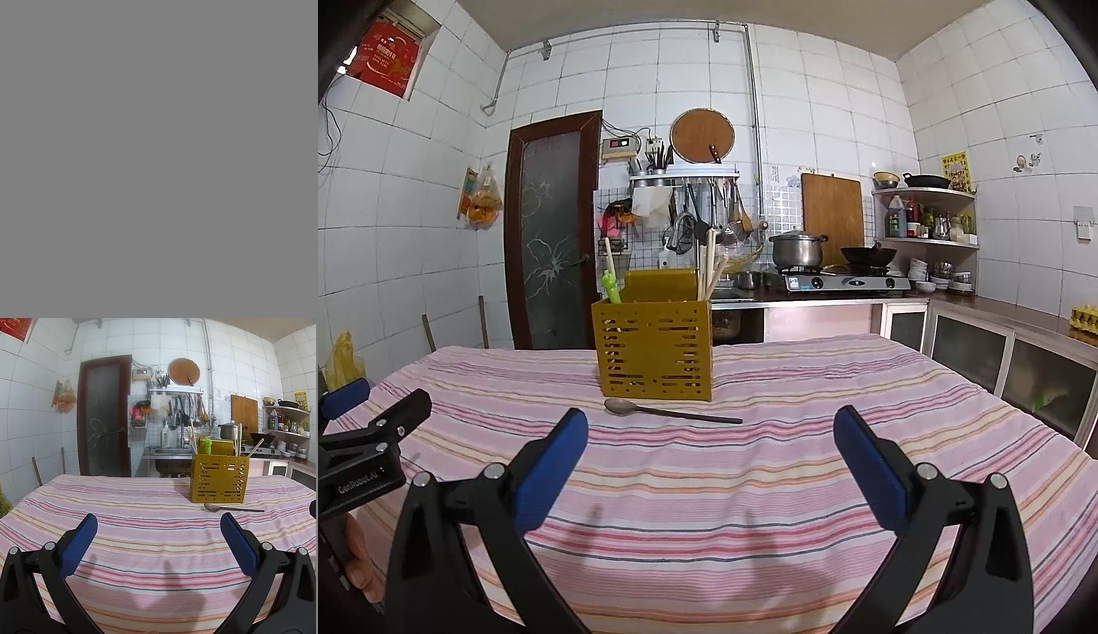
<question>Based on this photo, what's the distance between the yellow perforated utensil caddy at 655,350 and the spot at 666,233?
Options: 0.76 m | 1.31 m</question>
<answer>1.31 m</answer>
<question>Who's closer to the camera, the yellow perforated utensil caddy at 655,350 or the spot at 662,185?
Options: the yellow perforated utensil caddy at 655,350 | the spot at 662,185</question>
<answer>the yellow perforated utensil caddy at 655,350</answer>
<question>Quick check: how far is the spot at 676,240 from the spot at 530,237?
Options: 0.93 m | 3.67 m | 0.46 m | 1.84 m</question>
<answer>0.93 m</answer>
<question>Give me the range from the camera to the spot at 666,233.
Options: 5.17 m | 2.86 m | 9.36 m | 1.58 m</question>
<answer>1.58 m</answer>
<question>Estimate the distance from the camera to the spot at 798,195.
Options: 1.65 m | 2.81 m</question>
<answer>1.65 m</answer>
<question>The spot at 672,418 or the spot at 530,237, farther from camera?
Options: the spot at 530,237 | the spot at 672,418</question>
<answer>the spot at 530,237</answer>
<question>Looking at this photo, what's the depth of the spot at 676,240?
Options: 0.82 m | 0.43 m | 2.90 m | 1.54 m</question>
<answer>1.54 m</answer>
